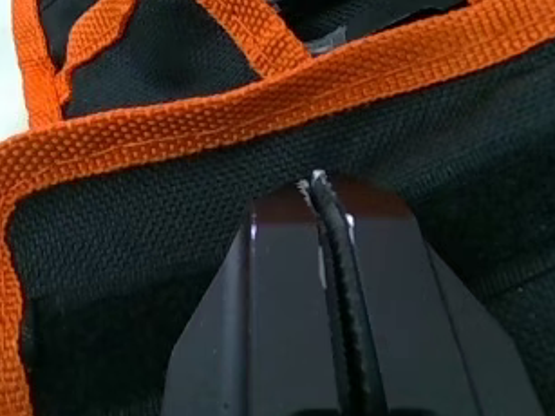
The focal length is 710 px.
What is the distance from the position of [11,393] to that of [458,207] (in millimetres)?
67

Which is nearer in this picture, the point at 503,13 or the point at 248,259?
the point at 248,259

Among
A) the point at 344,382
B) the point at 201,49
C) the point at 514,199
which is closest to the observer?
the point at 344,382

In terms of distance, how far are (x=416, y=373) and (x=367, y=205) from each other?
0.084ft

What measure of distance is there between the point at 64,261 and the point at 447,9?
0.239 feet

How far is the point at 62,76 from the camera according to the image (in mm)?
147

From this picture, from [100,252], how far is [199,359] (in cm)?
4.6

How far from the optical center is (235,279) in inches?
2.87

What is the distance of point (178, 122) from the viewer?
109mm

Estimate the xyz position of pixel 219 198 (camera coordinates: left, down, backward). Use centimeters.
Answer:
(0.9, -0.2, -10.6)

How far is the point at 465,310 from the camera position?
0.071m

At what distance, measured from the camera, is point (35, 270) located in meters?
0.107

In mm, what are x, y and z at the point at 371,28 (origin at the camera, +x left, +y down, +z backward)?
(-16, -31, -122)

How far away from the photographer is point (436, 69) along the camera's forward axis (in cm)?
10.6

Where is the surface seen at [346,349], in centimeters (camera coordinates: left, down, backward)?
(-0.6, 1.3, -6.8)

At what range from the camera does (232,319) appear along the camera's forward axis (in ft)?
0.225

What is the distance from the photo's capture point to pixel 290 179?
105mm

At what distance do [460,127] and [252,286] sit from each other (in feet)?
0.151

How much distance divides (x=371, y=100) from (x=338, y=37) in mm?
20

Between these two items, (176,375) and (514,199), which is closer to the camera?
(176,375)

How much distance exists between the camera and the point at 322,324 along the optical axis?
0.217 ft

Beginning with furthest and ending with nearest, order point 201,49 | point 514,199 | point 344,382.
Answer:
point 201,49
point 514,199
point 344,382

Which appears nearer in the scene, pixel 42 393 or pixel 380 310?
pixel 380 310
